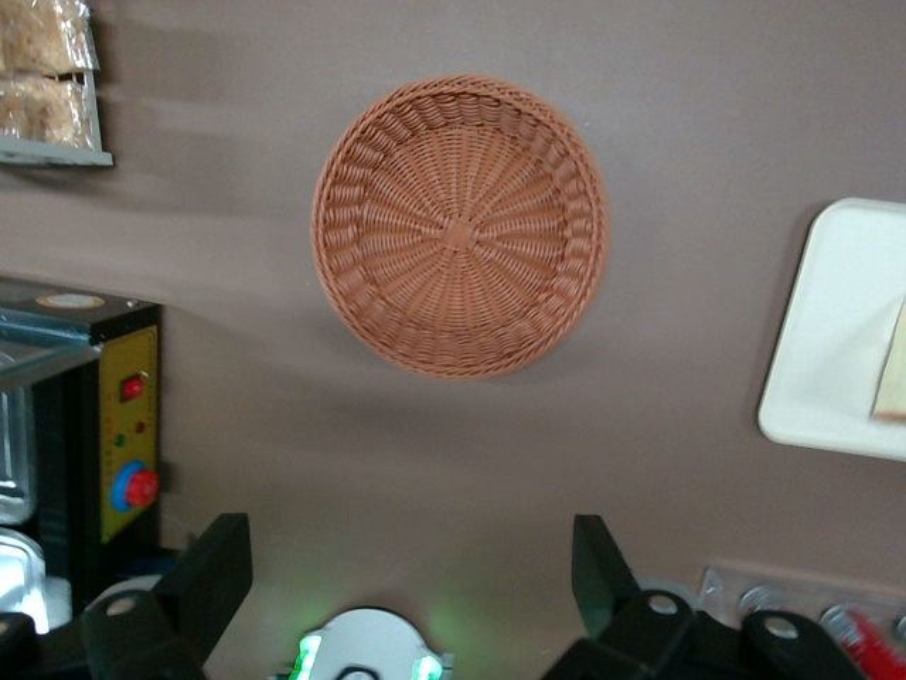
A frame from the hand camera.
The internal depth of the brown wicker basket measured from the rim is 4.6 centimeters.
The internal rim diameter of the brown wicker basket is 27.5 centimeters.
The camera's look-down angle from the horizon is 75 deg.
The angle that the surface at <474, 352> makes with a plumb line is 38 deg.
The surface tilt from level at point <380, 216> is 2 deg.
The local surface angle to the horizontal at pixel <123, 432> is 87 deg.
